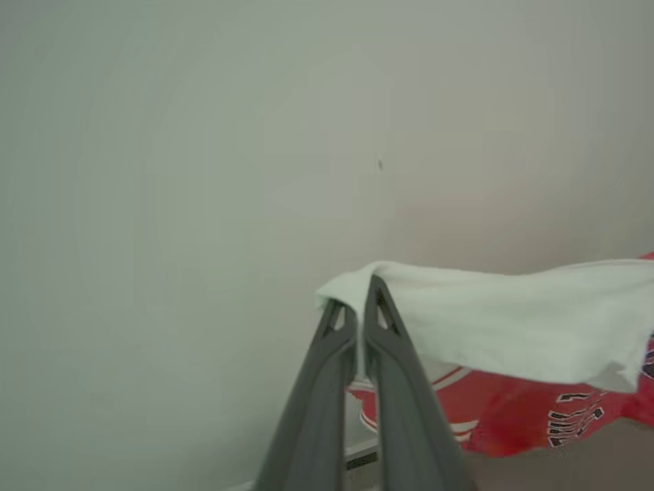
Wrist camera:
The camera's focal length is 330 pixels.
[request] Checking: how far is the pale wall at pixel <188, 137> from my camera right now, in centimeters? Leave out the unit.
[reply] 34.0
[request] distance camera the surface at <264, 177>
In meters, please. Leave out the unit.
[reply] 0.365
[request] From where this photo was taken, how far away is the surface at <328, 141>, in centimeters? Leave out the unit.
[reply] 35.8
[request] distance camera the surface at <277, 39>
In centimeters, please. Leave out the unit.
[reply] 31.6
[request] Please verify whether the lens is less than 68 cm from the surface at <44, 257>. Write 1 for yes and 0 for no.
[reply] 1
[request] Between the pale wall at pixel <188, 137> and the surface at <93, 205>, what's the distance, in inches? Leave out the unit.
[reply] 4.8
